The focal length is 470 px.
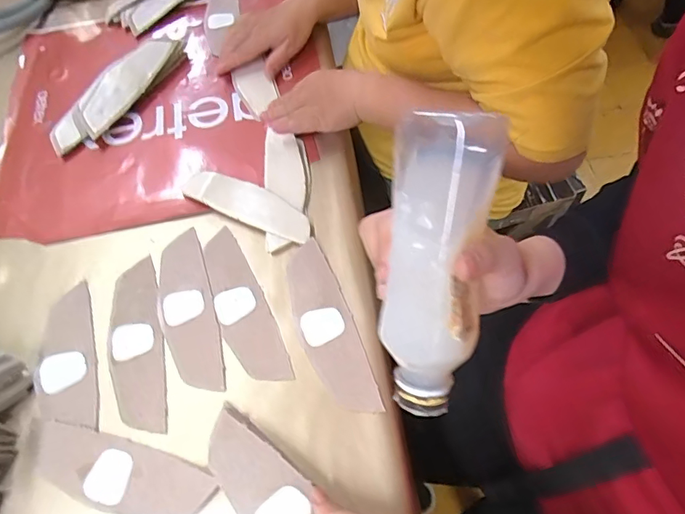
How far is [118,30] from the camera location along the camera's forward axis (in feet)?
2.29

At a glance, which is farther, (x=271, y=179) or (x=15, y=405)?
(x=271, y=179)

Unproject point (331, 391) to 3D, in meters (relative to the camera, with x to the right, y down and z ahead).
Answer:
(-0.010, 0.119, 0.419)

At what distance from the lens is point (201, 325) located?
0.45 metres

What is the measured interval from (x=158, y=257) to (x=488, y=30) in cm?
37.9

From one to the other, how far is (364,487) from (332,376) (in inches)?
3.72

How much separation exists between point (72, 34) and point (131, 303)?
0.52 metres

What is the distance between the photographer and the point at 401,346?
0.26 m

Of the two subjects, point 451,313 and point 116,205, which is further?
point 116,205

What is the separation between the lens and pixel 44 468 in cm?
39.5

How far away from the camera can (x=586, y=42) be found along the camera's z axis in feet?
1.25

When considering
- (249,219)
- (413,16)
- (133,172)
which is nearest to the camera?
(413,16)

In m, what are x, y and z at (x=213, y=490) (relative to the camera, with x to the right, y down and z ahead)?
(-0.103, 0.186, 0.377)

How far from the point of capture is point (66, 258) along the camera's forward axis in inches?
19.95

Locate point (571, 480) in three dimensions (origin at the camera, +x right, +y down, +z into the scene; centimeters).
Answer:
(19.1, 18.6, 39.3)

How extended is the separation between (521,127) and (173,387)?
15.41 inches

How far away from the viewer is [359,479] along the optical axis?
14.95 inches

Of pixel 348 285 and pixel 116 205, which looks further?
pixel 116 205

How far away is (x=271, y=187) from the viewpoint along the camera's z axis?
0.52 m

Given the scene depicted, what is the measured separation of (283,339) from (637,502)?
311 mm

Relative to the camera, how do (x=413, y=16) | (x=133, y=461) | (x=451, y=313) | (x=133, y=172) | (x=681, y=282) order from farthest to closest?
(x=133, y=172), (x=413, y=16), (x=133, y=461), (x=681, y=282), (x=451, y=313)

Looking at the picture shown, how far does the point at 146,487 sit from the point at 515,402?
331 mm

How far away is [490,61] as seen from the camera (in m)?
0.40
